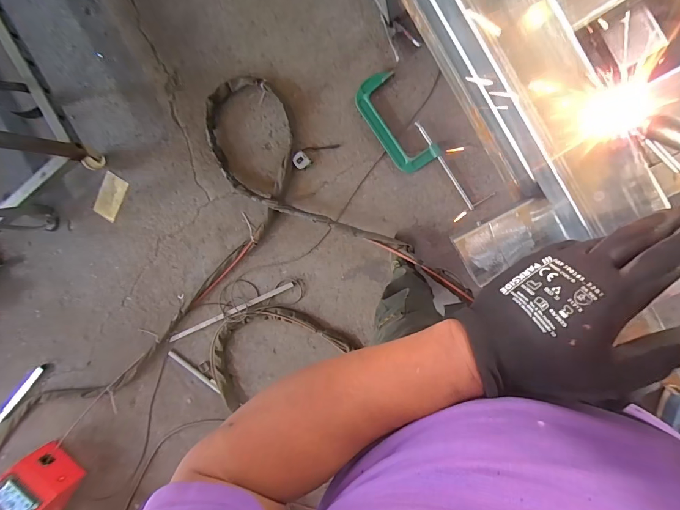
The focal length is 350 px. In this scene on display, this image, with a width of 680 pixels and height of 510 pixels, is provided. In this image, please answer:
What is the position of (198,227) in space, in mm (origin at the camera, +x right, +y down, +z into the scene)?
(-524, -103, 1313)

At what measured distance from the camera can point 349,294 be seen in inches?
50.70

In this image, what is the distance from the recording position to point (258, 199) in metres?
1.22

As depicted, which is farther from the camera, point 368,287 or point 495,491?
point 368,287

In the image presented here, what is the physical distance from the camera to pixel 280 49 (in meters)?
1.20

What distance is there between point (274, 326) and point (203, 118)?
2.615 feet

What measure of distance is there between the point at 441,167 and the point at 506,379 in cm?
99.5

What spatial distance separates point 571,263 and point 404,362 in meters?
0.14

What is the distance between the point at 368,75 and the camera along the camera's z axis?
1.16 metres

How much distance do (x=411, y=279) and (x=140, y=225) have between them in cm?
102.8

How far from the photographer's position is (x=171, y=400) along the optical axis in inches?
56.93

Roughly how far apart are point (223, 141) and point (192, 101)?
0.614 ft

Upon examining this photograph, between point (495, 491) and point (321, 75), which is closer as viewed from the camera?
point (495, 491)

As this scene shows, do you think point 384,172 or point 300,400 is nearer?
point 300,400

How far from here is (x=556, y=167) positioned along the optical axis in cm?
29.4

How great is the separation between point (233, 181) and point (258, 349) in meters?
0.63

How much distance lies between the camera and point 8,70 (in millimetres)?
1253

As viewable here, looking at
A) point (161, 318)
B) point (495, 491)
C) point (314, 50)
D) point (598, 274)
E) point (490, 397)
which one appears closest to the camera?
point (495, 491)

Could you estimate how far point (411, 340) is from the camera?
0.29 meters

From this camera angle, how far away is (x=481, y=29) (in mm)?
293

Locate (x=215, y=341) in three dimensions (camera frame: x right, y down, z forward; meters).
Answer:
(-0.480, 0.334, 1.368)

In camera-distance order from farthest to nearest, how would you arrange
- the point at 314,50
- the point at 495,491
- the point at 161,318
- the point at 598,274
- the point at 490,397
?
the point at 161,318 → the point at 314,50 → the point at 490,397 → the point at 598,274 → the point at 495,491

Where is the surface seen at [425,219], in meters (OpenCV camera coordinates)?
(0.285, -0.117, 1.183)
